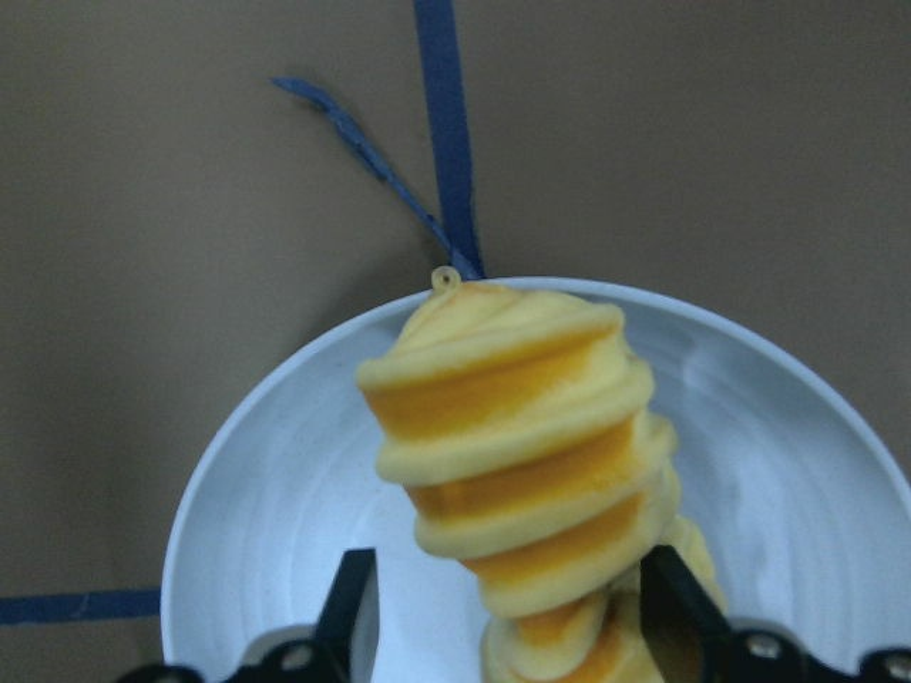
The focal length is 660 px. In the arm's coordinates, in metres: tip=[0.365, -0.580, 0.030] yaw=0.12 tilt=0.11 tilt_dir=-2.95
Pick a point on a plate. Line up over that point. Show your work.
Plate: at (794, 491)
Going straight down, the gripper lands at: (507, 579)
Error right in the picture: about 0.074 m
Error up in the picture: about 0.015 m
Picture right, in the arm's axes = (cos(yaw), sin(yaw)) = (cos(0.12), sin(0.12)) = (0.993, 0.120)
Picture up, in the arm's axes = (-sin(yaw), cos(yaw)) = (-0.120, 0.993)
Move = error right * picture right + error up * picture up = 0.074 * (0.993, 0.120) + 0.015 * (-0.120, 0.993) = (0.072, 0.024) m
Goal = tip + move = (0.365, -0.580) + (0.072, 0.024) = (0.437, -0.556) m
Distance to move = sqrt(0.072^2 + 0.024^2) = 0.076 m
Lined up to begin with (within 0.02 m)? 0.076 >= 0.02, so no
